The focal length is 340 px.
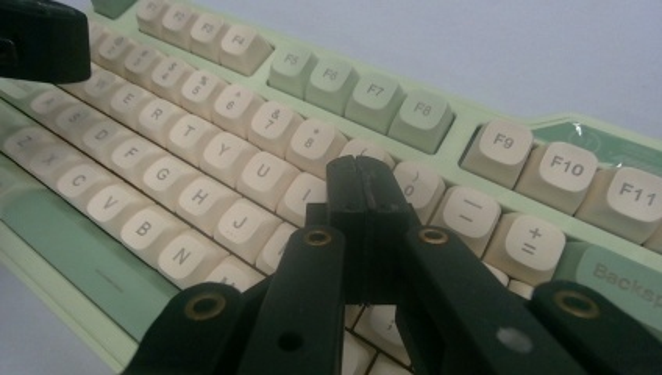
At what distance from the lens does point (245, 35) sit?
146 mm

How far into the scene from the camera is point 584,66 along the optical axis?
0.172 metres

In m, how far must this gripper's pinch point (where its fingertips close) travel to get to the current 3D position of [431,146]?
0.034

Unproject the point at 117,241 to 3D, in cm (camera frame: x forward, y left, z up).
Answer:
(12.0, 7.6, -1.9)

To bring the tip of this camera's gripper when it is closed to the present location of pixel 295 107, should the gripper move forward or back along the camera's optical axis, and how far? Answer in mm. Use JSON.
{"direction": "forward", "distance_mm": 24}

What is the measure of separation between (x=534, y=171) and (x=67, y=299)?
15.7 centimetres

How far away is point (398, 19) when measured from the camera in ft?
0.666

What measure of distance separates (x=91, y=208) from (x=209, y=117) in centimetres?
5.4

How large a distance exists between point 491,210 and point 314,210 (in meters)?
0.053

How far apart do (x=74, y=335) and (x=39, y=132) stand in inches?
3.34

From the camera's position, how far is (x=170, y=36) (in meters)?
0.160

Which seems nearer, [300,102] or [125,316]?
[125,316]

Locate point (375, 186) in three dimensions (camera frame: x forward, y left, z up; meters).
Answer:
(0.080, -0.011, 0.000)

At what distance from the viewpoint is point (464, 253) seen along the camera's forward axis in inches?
2.53

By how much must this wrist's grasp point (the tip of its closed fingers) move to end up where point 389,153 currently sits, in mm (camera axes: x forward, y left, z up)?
(9, -12, 18)

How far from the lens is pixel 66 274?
0.114m

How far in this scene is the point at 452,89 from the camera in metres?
0.173

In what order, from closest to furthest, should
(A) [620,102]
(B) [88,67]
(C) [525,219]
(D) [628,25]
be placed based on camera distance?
(C) [525,219], (B) [88,67], (A) [620,102], (D) [628,25]

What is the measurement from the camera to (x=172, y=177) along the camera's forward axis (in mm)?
123

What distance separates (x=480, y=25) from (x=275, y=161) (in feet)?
0.502

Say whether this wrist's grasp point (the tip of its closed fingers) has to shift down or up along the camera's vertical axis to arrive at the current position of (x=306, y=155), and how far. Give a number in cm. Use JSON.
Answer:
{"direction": "up", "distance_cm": 1.8}

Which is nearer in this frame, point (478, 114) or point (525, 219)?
point (525, 219)

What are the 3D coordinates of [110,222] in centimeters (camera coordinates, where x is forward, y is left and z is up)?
(11.7, 7.6, -1.2)

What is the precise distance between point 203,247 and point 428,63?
14.7 cm

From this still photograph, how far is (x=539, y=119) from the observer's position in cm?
12.2

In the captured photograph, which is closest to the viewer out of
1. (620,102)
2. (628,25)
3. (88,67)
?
(88,67)

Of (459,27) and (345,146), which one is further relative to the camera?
(459,27)
